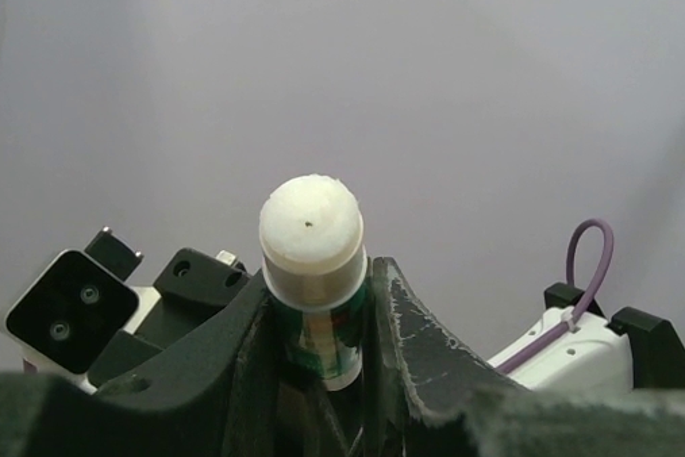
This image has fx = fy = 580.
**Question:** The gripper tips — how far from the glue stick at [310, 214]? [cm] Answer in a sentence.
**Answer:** Distance from the claw tips to the glue stick at [310, 214] is estimated at 5.1 centimeters.

